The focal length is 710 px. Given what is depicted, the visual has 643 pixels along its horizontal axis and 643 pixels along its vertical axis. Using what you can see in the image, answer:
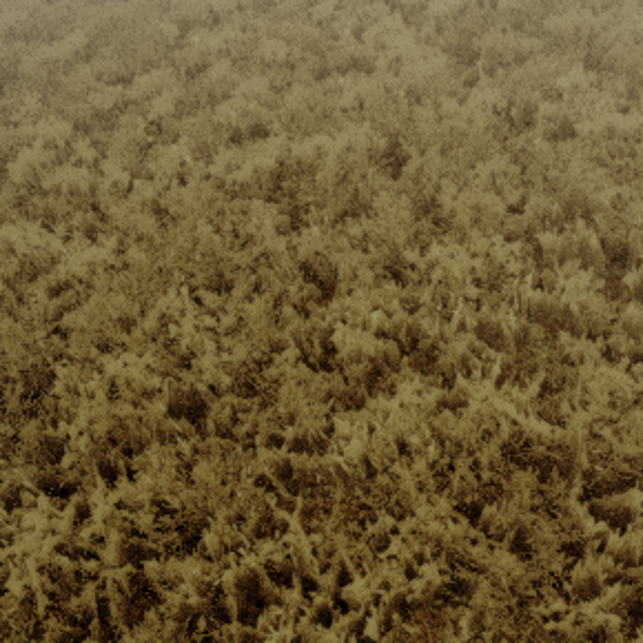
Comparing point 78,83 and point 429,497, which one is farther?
point 78,83

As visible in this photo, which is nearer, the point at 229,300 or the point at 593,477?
the point at 593,477

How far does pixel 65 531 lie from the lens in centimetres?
466

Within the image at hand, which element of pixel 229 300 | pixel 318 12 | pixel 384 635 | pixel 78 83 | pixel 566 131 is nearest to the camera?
pixel 384 635

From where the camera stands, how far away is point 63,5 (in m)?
10.4

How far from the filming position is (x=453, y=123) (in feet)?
21.7

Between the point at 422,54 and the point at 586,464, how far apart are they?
5108 millimetres

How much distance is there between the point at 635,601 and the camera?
4494 millimetres

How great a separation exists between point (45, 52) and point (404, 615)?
26.8 feet

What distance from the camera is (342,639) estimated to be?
167 inches

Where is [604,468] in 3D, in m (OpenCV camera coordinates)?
(1.72, 0.85, 4.85)

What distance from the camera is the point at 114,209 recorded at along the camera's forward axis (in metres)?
6.38

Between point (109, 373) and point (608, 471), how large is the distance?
340 centimetres

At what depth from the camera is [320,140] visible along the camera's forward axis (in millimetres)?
6795

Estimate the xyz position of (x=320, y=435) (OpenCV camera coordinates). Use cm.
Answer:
(-4, 75, 529)

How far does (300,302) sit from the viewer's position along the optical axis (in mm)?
6042

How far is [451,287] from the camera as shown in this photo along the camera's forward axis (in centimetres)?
556

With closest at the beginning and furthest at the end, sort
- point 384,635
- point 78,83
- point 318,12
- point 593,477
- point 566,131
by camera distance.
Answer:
point 384,635
point 593,477
point 566,131
point 78,83
point 318,12

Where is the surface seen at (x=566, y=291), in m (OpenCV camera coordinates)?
(1.80, -0.28, 5.54)

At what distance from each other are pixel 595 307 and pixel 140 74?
6.21 metres

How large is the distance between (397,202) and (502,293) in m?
1.27

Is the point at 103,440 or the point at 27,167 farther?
the point at 27,167

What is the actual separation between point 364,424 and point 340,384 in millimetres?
493
